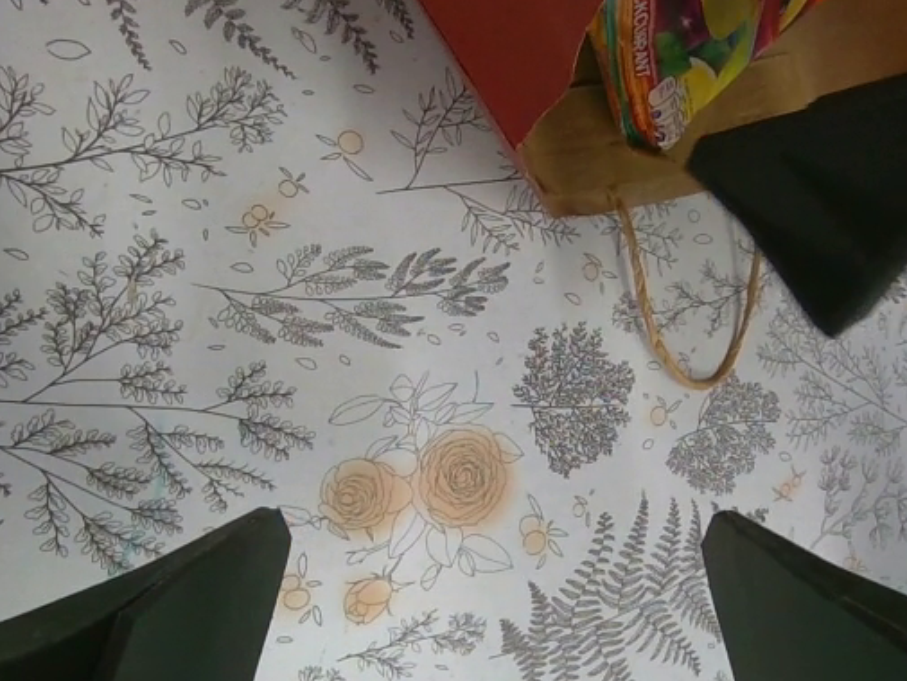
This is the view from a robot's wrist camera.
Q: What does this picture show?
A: It shows a red and brown carrier with a colourful packet inside, resting on a botanical-print surface with dark gripper fingers around the edges.
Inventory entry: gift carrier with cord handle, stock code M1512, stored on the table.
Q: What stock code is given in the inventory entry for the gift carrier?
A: Stock code M1512
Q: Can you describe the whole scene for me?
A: A pale surface printed with leafy sprigs, ferns and peach-coloured flowers fills most of the view. At the top right is an open container, red on one side and brown on the other, with a looped cord handle and a colourful packet inside. Dark gripper parts reach in from the right and the bottom corners.
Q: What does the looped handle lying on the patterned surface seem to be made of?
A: It seems to be made of twisted twine or paper cord.
Q: how much to nudge the hand left or right for the handle seen at (703, 381)
Report lengths in cm. Reply in plain English.
A: I need to move sideways to line up with the handle seen at (703, 381), and the move is 9.4 cm right.
